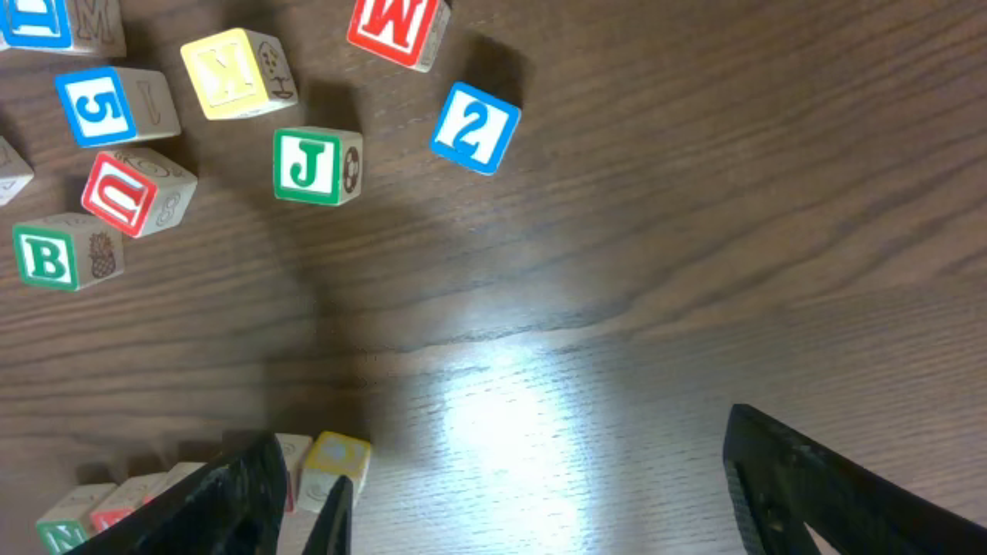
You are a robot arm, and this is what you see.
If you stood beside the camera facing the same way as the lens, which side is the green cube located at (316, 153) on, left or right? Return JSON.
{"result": "left"}

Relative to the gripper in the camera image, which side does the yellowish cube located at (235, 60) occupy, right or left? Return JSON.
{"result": "left"}

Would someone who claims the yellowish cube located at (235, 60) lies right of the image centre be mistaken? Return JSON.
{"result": "yes"}

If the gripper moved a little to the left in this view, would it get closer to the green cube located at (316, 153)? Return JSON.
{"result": "yes"}

